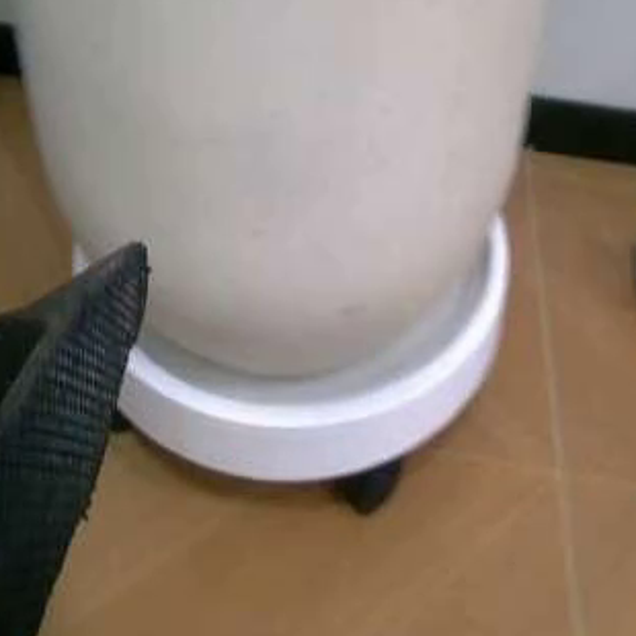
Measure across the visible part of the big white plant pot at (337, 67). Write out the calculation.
Physical size ≈ 33.9 cm
Edges: (23, 67), (534, 67)
Size in the image = 534 − 23 = 511 px
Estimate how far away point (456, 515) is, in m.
0.561
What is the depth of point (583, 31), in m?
0.860
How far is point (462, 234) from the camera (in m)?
0.446
